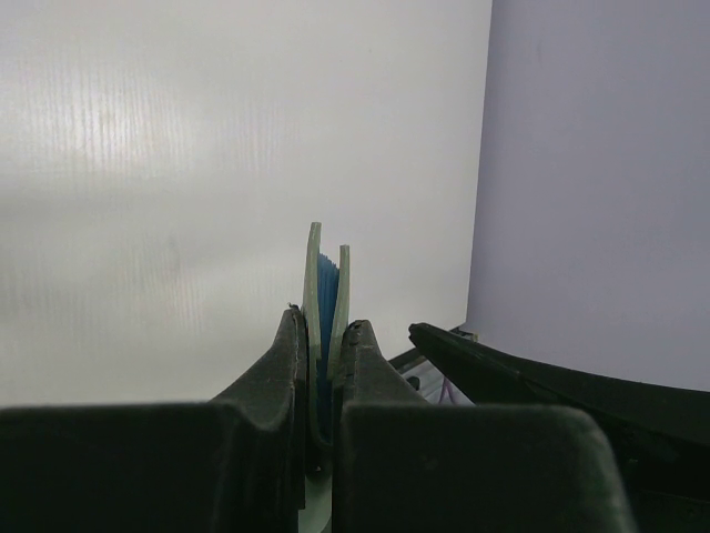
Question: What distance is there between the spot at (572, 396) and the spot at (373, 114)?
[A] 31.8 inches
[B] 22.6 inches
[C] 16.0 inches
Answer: C

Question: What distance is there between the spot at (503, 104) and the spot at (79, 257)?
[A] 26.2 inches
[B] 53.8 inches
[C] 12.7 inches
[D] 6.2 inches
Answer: A

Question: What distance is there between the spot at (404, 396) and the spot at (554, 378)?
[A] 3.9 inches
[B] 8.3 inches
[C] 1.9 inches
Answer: A

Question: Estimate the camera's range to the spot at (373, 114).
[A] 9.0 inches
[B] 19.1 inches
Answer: B

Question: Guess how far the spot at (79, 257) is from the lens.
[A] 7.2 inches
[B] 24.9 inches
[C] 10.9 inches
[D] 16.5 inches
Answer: C

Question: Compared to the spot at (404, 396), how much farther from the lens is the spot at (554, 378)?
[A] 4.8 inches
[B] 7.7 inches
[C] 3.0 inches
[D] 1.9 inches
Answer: C

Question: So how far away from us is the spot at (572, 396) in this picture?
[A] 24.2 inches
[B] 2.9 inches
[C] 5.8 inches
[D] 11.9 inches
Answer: C

